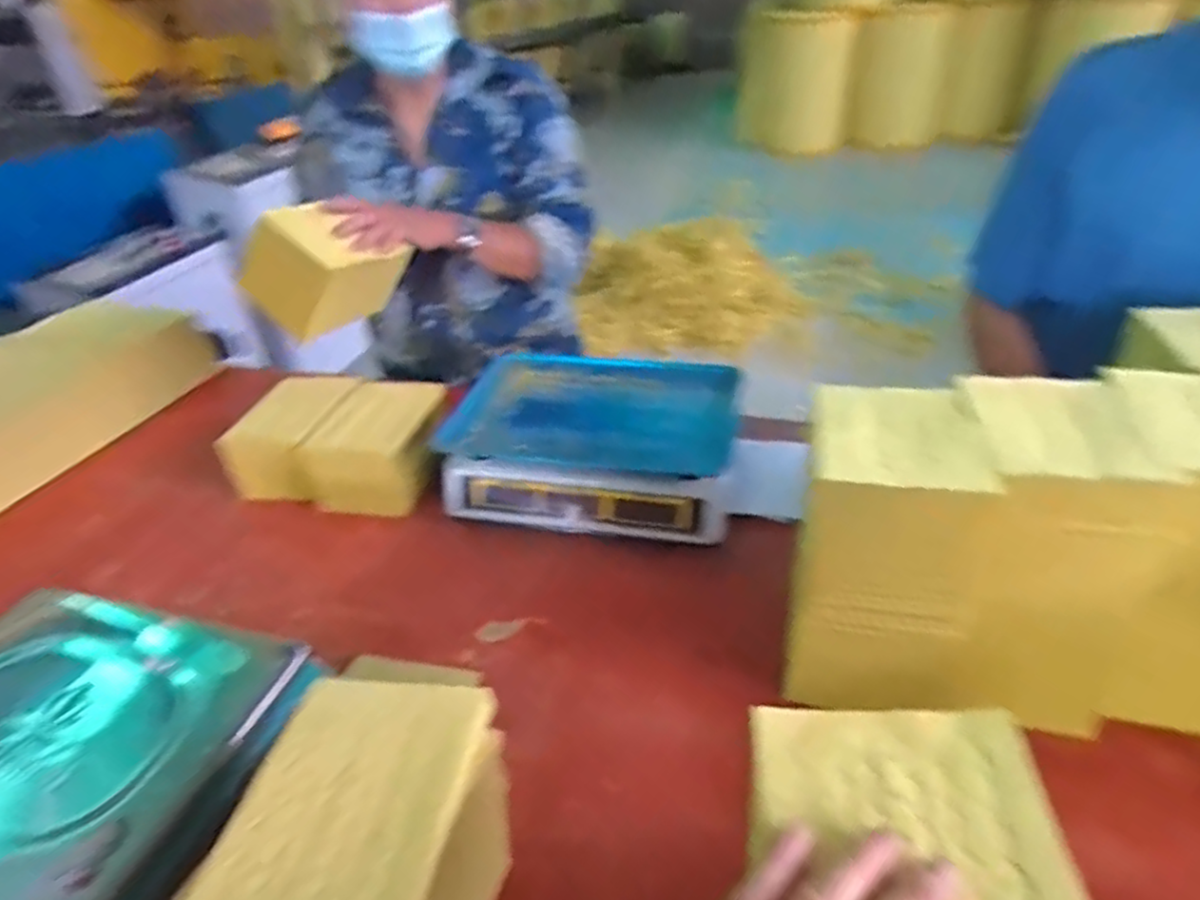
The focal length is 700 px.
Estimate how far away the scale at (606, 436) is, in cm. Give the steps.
Opposite edges: (434, 432), (730, 459)
Actual size ≈ 35.5 cm
Size in the image = √((730 - 434)² + (459 - 432)²) = 297 px
Depth = focal length · actual size / size in the image = 700 · 35.5 / 297 = 83.7 cm
